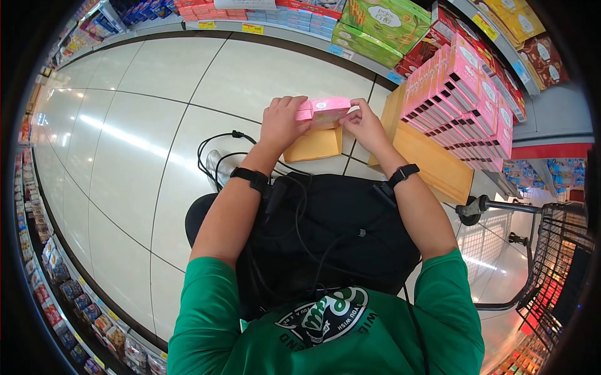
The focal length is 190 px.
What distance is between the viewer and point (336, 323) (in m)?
0.267

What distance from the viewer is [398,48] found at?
0.357 m

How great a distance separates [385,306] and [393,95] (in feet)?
1.935

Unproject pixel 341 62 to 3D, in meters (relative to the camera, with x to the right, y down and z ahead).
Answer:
(0.119, -0.450, 0.540)

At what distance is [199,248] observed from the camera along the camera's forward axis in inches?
10.93

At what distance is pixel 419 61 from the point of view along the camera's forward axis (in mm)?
360

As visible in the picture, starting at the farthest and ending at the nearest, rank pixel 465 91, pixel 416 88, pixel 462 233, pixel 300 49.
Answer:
pixel 462 233 > pixel 300 49 > pixel 416 88 > pixel 465 91

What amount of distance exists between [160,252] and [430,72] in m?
1.056

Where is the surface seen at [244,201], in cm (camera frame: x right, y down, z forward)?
(-10.7, 1.3, 31.7)

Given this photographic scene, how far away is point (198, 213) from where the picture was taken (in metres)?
0.371

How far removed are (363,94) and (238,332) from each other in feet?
2.366

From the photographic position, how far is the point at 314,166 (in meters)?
0.563

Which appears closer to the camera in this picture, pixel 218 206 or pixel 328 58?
pixel 218 206

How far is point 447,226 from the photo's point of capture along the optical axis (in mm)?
291

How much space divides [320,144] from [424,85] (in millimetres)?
347

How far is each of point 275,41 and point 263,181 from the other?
1.766 feet

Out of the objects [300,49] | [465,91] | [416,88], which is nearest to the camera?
[465,91]

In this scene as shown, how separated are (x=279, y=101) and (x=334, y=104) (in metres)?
0.120

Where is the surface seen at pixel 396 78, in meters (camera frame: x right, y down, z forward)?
(0.276, -0.357, 0.468)

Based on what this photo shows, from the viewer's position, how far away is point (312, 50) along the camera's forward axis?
52.3cm

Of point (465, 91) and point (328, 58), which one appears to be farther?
point (328, 58)

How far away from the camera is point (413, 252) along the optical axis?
40.2 cm

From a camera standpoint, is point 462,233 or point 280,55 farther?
point 462,233
